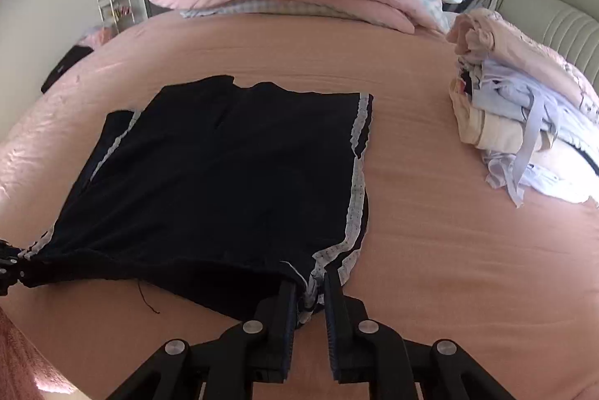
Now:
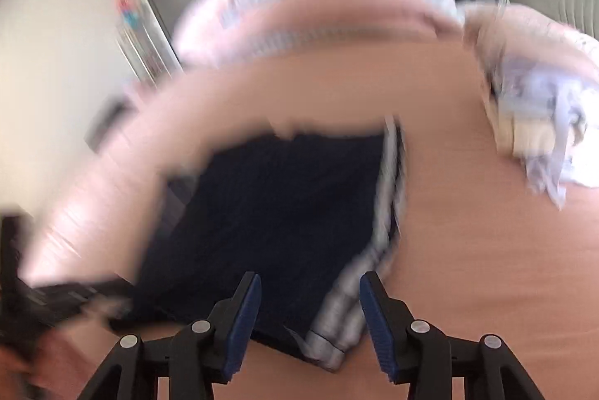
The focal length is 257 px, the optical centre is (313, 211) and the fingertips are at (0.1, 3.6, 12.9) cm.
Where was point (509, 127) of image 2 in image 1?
[479, 119]
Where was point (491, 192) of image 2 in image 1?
[453, 178]
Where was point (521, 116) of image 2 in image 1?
[494, 112]
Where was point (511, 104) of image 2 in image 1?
[486, 97]
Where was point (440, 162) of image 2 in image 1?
[405, 141]
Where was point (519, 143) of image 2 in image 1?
[486, 136]
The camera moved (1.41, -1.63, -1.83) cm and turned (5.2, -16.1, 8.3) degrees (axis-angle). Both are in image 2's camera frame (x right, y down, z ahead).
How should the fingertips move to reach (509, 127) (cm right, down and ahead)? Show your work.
Match in image 1: (479, 119)
Lens distortion: too large to triangulate
Estimated depth ≈ 19.5 cm
Right of the camera ≈ 20.2 cm
Down from the camera ≈ -8.7 cm
From the fingertips = (right, down, depth) − fingertips = (20.2, -8.7, 19.5) − (0.1, 3.6, 12.9) = (20.1, -12.3, 6.6) cm
Is that point where the fingertips would close? no
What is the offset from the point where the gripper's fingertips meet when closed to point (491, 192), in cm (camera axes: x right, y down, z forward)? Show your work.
Match in image 1: (453, 178)
Lens distortion: too large to triangulate
Estimated depth ≈ 17.4 cm
Right of the camera ≈ 14.7 cm
Down from the camera ≈ -1.6 cm
From the fingertips = (right, down, depth) − fingertips = (14.7, -1.6, 17.4) − (0.1, 3.6, 12.9) = (14.6, -5.2, 4.5) cm
Is that point where the fingertips would close? no
